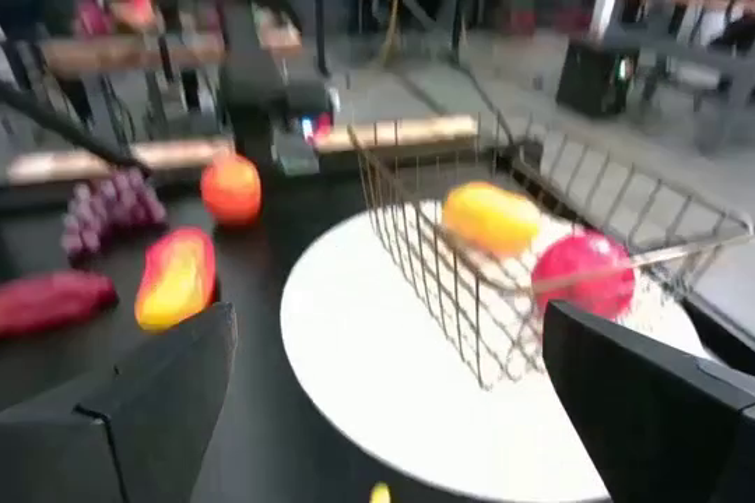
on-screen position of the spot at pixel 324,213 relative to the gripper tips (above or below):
above
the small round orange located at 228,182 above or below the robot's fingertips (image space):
above
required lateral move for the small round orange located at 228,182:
left
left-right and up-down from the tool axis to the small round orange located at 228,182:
15.3 cm left and 5.5 cm down
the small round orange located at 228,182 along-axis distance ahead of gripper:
40.4 cm
